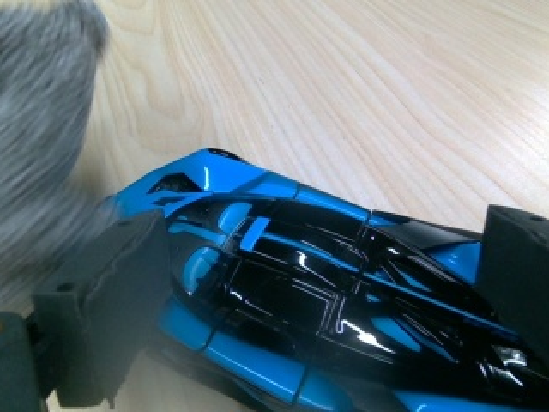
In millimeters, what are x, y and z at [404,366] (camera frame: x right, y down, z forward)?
(26, 32, 73)

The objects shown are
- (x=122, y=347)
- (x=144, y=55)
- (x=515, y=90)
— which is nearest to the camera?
(x=122, y=347)

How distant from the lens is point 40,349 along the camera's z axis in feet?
0.187

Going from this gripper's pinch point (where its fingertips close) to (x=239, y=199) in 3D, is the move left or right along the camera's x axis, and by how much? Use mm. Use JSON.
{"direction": "left", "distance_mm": 23}

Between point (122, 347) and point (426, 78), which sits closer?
point (122, 347)

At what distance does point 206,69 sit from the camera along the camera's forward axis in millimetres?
217

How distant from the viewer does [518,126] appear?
173 millimetres

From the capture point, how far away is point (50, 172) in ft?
0.366

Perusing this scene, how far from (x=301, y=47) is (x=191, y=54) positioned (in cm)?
6.7

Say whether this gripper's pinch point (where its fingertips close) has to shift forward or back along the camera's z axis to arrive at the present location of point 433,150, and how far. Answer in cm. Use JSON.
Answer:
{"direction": "forward", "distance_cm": 5.2}

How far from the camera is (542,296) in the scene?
0.222 feet

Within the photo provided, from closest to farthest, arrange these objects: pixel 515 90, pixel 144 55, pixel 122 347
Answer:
1. pixel 122 347
2. pixel 515 90
3. pixel 144 55

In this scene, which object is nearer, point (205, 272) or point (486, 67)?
point (205, 272)

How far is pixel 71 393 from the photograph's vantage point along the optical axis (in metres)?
0.061

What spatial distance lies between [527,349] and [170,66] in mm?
216

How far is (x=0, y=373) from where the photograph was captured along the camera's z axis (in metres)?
0.050

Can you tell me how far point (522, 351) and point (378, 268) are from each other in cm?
3.2

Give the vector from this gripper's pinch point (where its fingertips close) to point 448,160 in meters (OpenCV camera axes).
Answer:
(0.062, -0.026, 0.047)

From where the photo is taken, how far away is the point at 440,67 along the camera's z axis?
0.209 meters

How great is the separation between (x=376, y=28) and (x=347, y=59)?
47mm

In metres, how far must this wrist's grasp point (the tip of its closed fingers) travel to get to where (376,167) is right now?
0.060

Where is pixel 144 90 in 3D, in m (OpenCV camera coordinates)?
(-0.070, -0.063, 0.205)

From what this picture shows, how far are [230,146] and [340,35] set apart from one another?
4.83 inches

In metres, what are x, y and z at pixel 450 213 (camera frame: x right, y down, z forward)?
(0.068, 0.003, 0.140)

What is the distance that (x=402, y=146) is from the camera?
16.6 cm

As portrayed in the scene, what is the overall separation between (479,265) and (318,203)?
1.59 inches

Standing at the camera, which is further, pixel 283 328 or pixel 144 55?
pixel 144 55
